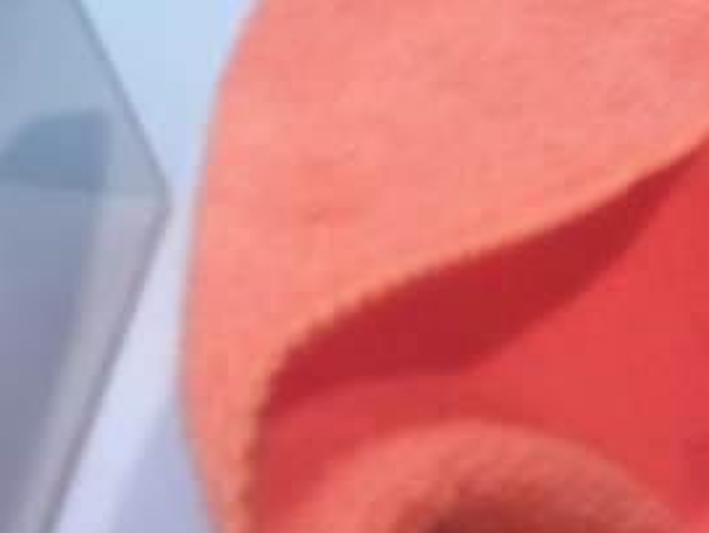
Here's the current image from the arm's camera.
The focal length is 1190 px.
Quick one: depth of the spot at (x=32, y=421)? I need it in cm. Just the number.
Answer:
31.4
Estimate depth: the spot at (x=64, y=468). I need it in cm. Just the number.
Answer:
34.4
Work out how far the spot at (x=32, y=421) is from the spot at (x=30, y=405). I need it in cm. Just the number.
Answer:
0.5
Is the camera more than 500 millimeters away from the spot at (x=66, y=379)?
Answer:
no
